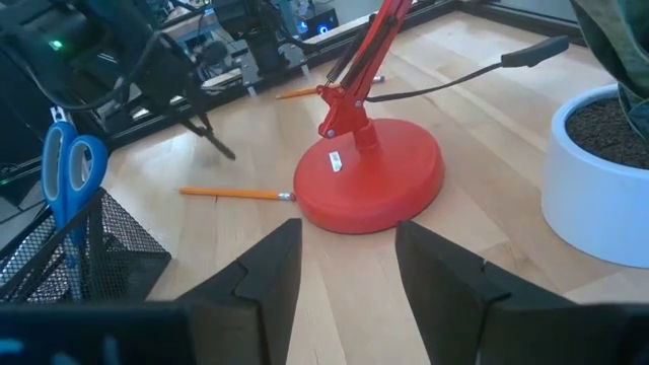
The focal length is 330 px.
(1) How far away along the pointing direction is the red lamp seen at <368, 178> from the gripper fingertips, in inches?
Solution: 7.3 in
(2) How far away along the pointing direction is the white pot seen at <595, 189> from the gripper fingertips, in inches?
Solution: 3.0 in
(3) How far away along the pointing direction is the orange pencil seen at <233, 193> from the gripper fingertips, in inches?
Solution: 10.3 in
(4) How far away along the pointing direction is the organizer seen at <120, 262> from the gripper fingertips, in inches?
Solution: 6.4 in
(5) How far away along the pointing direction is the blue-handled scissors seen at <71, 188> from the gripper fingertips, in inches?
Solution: 5.8 in
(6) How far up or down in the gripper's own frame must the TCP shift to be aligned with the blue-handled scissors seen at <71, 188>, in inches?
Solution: down by 1.5 in
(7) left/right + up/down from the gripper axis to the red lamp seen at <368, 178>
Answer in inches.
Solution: right by 1.1 in, down by 1.7 in
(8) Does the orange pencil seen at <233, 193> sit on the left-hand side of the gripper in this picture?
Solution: yes
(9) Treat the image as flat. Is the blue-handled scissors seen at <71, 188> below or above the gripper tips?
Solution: above
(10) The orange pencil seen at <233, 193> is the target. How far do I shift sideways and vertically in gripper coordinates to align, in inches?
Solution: left by 4.6 in, down by 3.5 in
